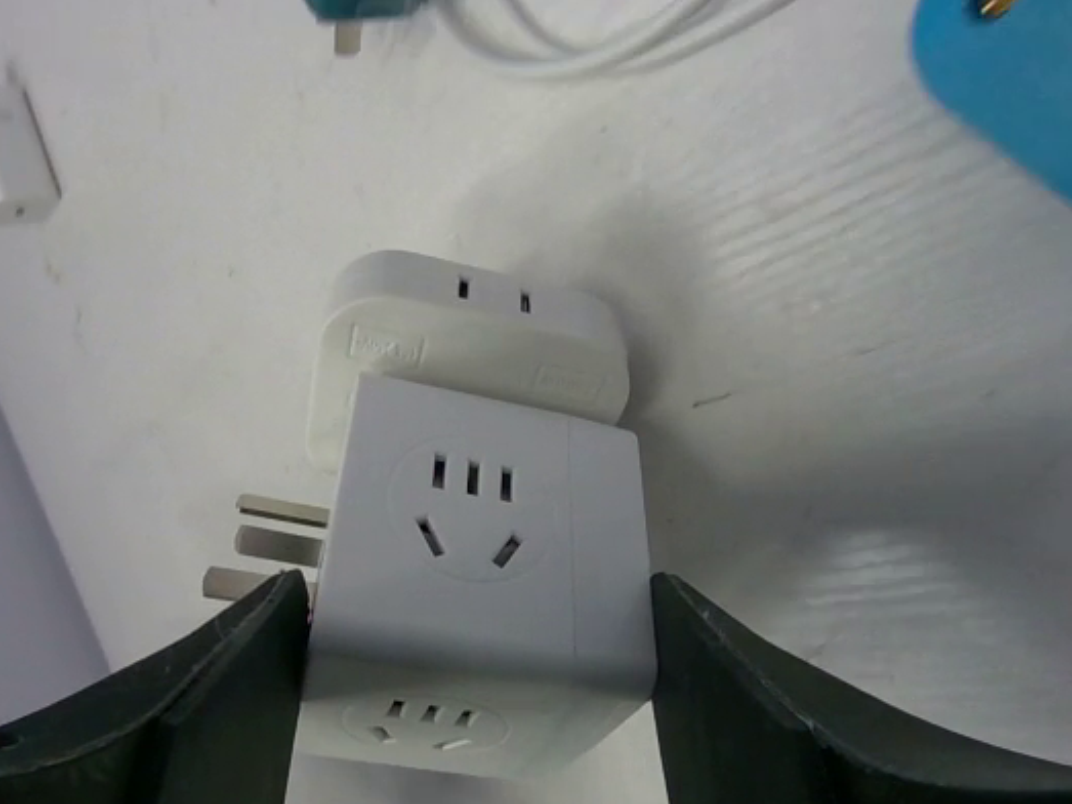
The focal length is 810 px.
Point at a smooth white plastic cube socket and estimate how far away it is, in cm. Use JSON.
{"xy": [480, 634], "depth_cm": 12.6}
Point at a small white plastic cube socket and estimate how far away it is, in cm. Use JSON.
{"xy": [3, 158], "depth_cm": 39.6}
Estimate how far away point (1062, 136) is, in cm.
9.7
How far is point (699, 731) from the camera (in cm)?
11.1
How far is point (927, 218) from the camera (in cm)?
12.4
